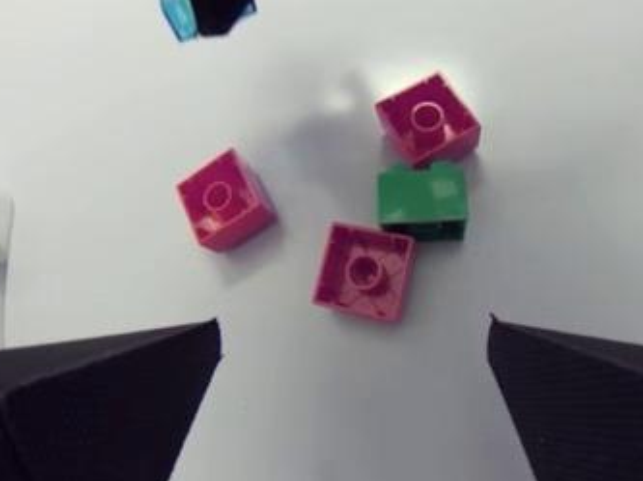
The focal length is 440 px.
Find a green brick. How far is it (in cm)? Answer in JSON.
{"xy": [425, 196], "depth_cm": 15.2}
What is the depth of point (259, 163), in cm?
20.4
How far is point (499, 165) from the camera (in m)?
0.18
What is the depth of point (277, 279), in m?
0.19
